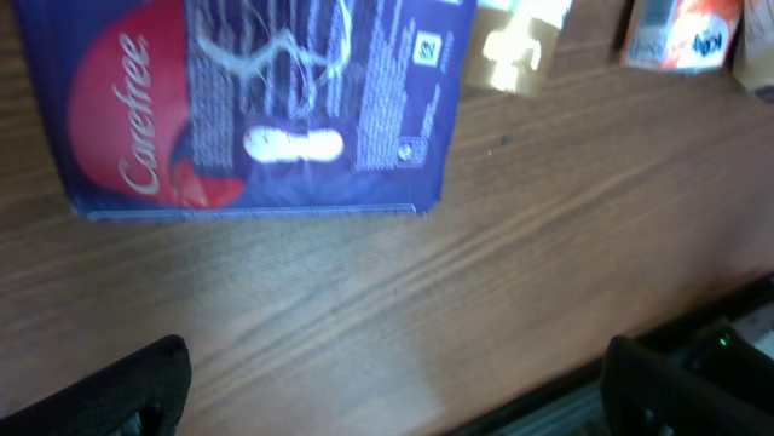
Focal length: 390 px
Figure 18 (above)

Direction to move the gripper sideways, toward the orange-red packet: right.
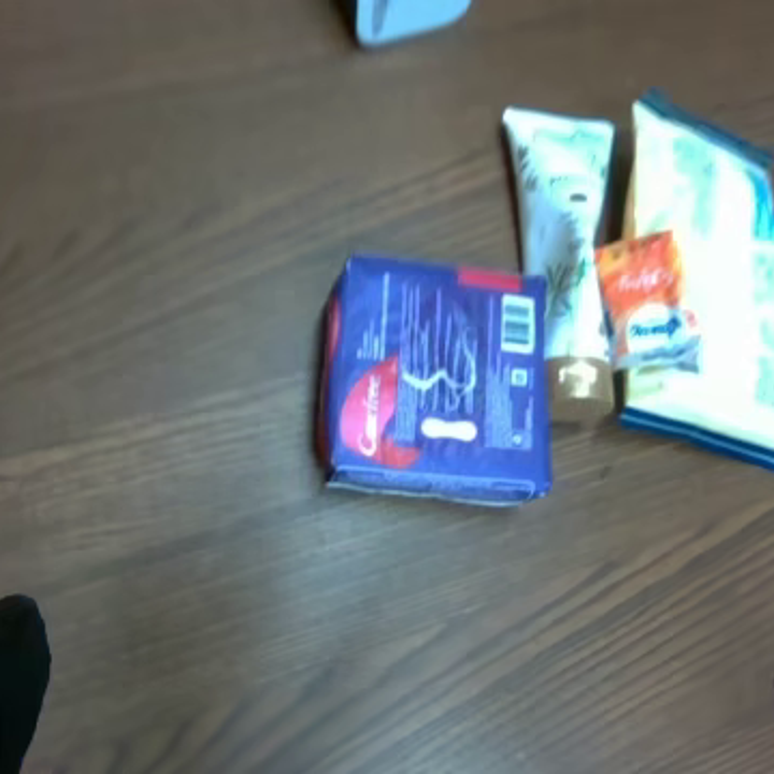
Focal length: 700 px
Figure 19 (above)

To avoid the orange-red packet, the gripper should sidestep left.
